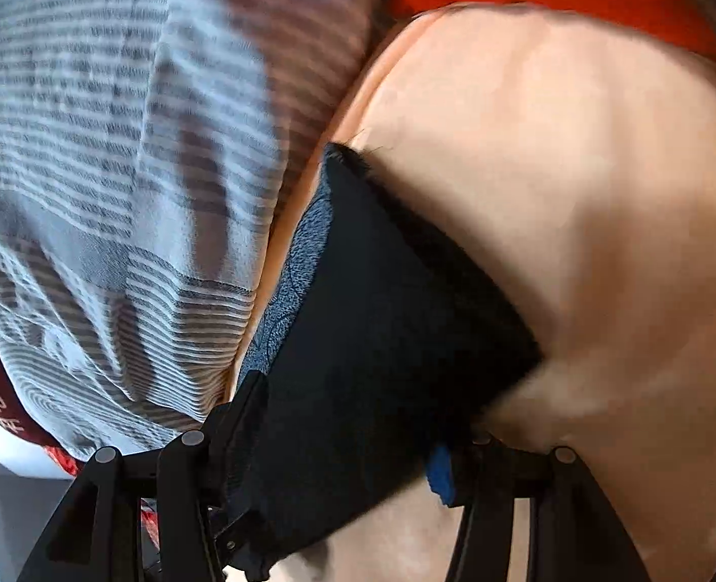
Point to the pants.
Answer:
(381, 348)

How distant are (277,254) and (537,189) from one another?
0.682 ft

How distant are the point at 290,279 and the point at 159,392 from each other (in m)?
0.331

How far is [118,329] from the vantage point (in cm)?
25.3

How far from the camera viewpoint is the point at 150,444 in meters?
0.504

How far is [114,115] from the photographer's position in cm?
13.4

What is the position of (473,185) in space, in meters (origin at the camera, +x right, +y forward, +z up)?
(0.047, 0.113, 0.042)

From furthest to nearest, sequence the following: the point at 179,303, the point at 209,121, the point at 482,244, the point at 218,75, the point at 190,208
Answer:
the point at 179,303
the point at 190,208
the point at 209,121
the point at 218,75
the point at 482,244

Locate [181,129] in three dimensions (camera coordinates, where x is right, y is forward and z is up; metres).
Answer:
(-0.108, 0.152, 0.103)

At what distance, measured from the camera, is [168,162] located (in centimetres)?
16.5

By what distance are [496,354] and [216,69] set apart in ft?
0.635

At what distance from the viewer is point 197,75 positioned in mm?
130

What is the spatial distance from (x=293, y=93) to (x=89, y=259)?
8.88 inches

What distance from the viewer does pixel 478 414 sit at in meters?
0.100

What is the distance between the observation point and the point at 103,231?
188mm

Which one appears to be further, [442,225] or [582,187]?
[442,225]

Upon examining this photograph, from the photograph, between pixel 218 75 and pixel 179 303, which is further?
pixel 179 303

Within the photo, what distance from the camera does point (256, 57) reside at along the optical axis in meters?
0.128
